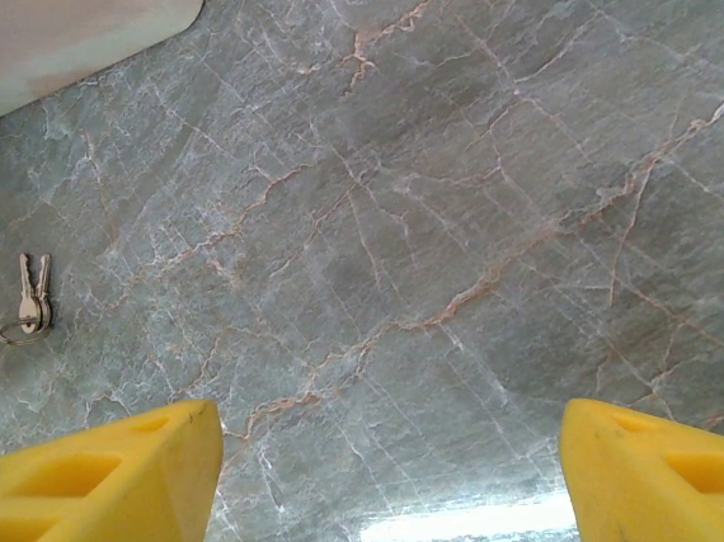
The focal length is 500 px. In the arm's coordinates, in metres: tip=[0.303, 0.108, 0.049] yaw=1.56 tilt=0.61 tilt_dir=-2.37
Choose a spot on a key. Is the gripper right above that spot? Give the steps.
Key: at (29, 306)
Going straight down, the gripper lands at: (450, 371)
Error right in the image ≈ -0.169 m
Error up in the image ≈ 0.004 m
Image right, in the arm's axes = (cos(yaw), sin(yaw)) = (cos(1.56), sin(1.56)) = (0.011, 1.000)
Image up, in the arm's axes = (-sin(yaw), cos(yaw)) = (-1.000, 0.011)
Move = error right * image right + error up * image up = -0.169 * (0.011, 1.000) + 0.004 * (-1.000, 0.011) = (-0.006, -0.169) m
Goal = tip + move = (0.303, 0.108) + (-0.006, -0.169) = (0.297, -0.061) m
Length of the move = sqrt((-0.006)^2 + (-0.169)^2) = 0.169 m
Lined up (within 0.02 m)? 0.169 >= 0.02, so no
